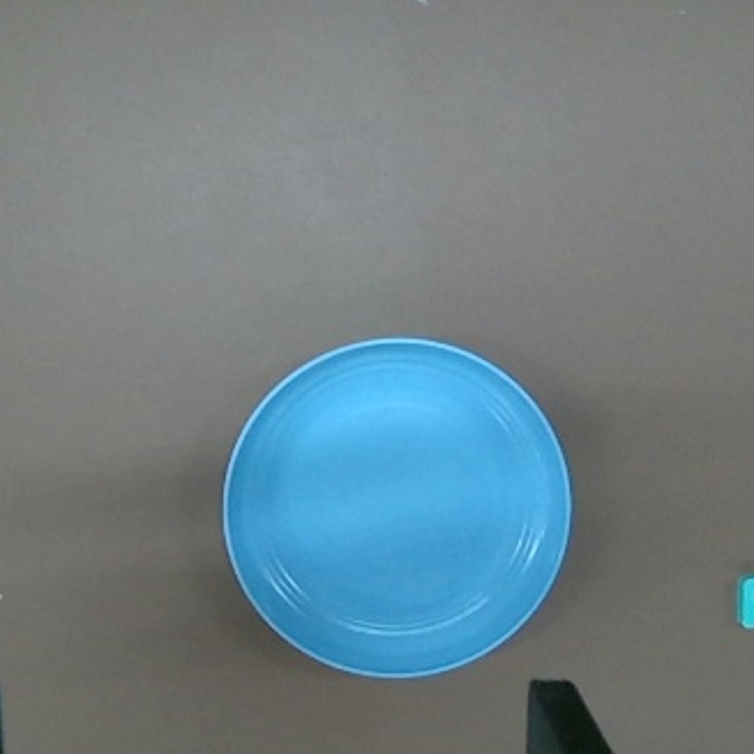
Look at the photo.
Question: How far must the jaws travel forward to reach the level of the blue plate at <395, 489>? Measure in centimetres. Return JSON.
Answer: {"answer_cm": 35.7}

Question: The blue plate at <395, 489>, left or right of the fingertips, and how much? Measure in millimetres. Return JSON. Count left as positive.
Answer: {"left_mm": -52}

